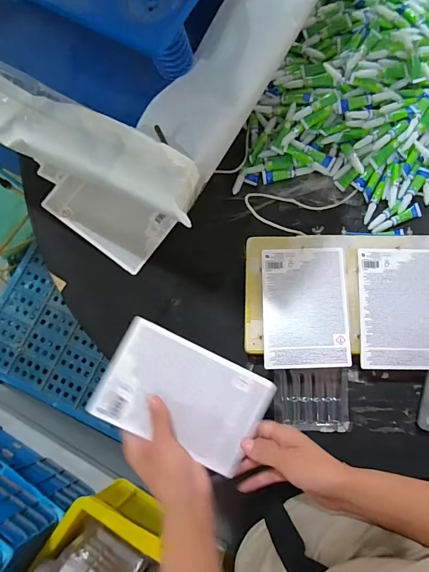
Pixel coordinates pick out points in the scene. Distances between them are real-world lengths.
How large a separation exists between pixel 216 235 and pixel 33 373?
2.046ft

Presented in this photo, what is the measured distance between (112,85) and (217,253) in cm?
24.4

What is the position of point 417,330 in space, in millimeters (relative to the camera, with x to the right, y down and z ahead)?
(278, 62, 458)

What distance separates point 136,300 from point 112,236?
0.102m

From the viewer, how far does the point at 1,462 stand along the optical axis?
0.628 m

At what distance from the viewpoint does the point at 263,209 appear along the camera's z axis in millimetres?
573

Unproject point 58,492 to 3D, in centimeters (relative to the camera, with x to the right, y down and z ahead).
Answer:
(-26.3, 36.0, 64.4)

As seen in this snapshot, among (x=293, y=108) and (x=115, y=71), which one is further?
(x=293, y=108)

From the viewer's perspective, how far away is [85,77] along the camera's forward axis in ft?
1.583

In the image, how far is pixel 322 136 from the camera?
0.563 meters

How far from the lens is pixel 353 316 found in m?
0.473

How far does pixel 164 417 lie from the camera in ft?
1.284

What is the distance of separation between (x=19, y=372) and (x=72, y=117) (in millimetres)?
692

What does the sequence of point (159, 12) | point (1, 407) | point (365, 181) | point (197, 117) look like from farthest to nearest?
point (1, 407) → point (365, 181) → point (197, 117) → point (159, 12)

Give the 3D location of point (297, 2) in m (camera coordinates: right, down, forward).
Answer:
(0.104, -0.338, 0.462)

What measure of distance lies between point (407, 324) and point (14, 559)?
1.983 feet

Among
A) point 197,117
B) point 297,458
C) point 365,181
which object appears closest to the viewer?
point 297,458

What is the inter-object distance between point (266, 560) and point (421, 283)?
0.401 metres

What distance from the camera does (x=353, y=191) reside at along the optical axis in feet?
1.814

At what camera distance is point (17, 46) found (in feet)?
1.632

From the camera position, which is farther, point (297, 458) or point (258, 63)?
point (258, 63)

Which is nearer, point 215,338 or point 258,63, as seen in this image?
point 258,63

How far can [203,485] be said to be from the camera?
36.4 cm
